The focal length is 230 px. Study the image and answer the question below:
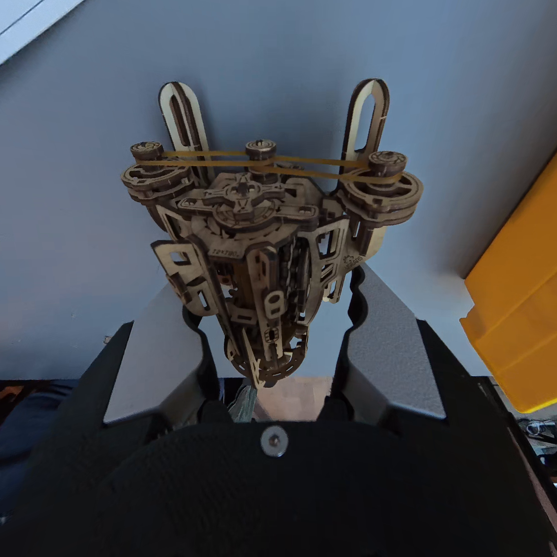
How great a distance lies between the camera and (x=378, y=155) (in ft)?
0.295

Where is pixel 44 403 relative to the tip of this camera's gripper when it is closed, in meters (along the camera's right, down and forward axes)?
(-0.429, 0.242, 0.276)

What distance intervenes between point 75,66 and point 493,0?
0.586 feet

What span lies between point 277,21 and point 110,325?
0.320 meters

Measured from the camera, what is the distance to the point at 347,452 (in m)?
0.048

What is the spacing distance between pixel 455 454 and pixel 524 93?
0.159 meters

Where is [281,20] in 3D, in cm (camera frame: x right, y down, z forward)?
(0.1, -10.6, 9.6)

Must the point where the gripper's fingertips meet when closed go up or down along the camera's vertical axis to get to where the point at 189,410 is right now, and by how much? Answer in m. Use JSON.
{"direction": "down", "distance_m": 0.052}

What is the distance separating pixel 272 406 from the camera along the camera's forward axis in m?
2.907

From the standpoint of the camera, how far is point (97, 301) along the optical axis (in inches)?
9.73

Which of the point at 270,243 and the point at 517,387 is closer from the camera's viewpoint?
the point at 270,243

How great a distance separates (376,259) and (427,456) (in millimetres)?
157

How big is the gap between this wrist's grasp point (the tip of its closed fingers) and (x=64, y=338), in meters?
0.338

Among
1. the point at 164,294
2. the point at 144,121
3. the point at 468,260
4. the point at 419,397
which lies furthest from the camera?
the point at 468,260

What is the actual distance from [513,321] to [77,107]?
279 mm

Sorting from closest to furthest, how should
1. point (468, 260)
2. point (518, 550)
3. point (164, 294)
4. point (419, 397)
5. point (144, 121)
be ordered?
1. point (518, 550)
2. point (419, 397)
3. point (164, 294)
4. point (144, 121)
5. point (468, 260)

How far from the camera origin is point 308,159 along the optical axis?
0.342 feet

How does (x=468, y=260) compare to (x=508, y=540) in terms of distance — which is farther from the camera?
(x=468, y=260)

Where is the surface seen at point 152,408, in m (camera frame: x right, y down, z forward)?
(-0.032, 0.033, 0.060)

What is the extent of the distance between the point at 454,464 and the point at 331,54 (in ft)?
0.489

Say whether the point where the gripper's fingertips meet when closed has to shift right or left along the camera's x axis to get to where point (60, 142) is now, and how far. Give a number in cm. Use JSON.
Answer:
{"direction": "left", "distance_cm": 12.3}

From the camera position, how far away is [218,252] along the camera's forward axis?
7.4 centimetres

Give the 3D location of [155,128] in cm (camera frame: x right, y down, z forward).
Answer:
(-6.7, -8.1, 12.7)

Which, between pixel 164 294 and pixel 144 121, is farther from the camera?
pixel 144 121

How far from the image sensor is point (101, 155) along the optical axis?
0.453 ft

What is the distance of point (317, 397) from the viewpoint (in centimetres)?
268.3

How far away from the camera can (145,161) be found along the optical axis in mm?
99
